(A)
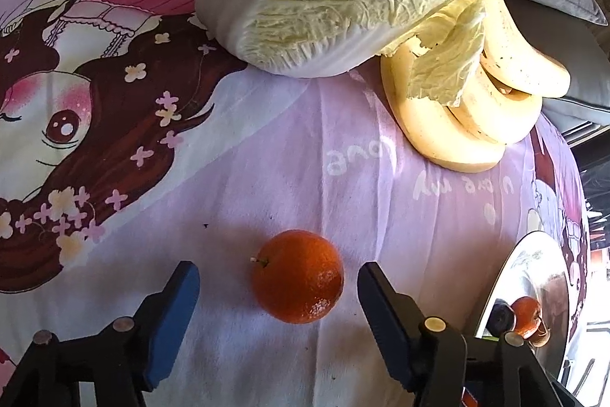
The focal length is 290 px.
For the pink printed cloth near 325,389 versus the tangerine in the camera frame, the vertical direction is down.
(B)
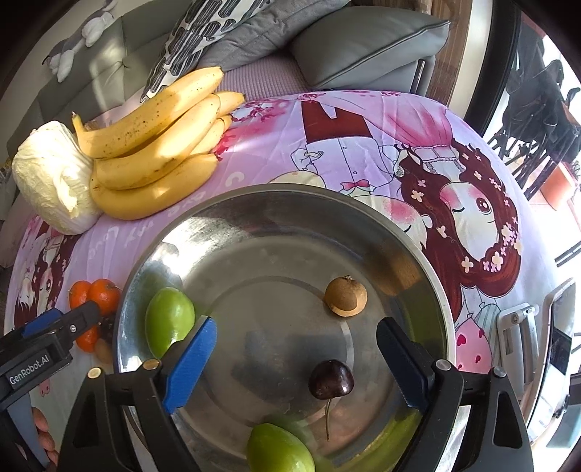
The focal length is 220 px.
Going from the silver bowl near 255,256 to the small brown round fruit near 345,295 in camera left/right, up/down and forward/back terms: 6 centimeters right, 2 centimeters down and 4 centimeters back.
